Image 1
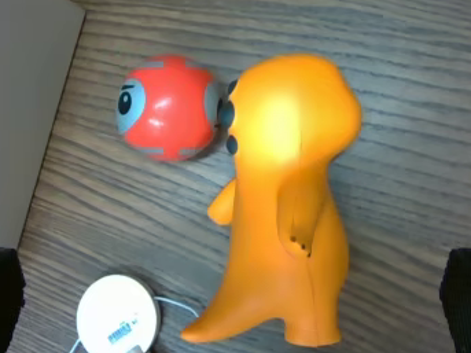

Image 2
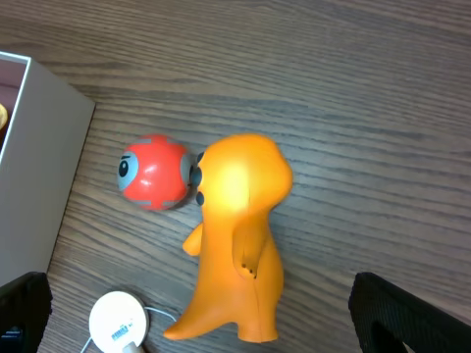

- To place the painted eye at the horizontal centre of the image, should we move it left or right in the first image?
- Right
